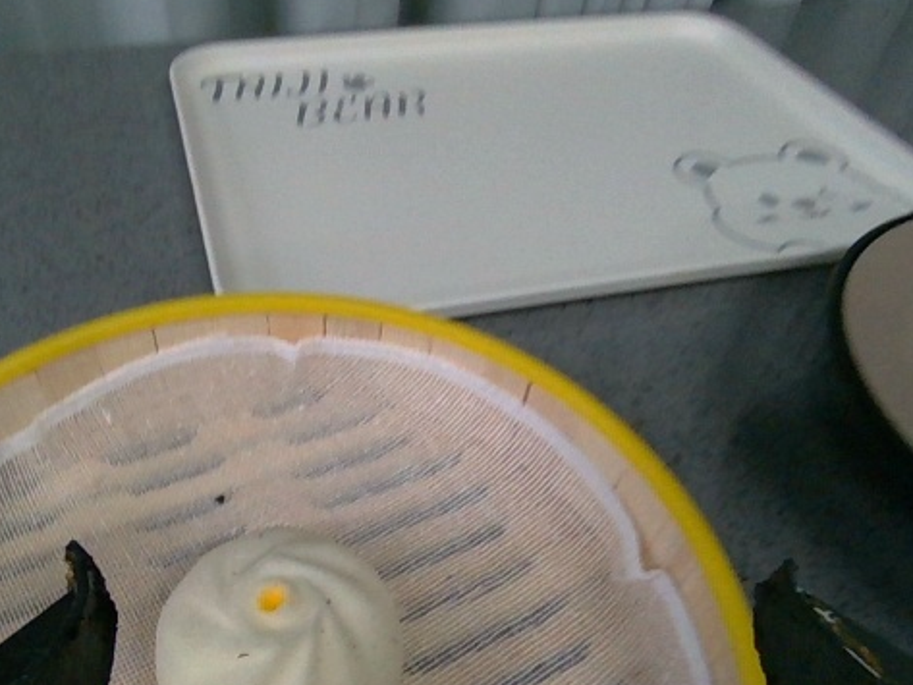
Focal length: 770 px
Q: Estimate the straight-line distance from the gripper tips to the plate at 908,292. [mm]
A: 293 mm in a straight line.
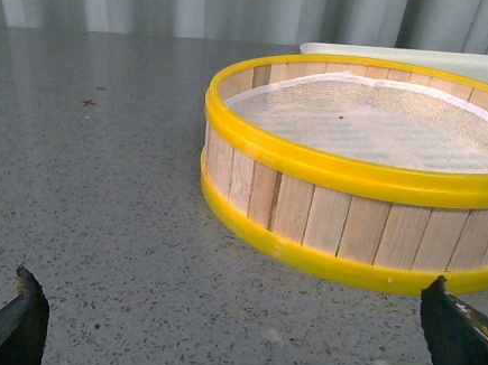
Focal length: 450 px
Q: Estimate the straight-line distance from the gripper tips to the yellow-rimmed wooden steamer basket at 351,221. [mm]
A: 126 mm in a straight line.
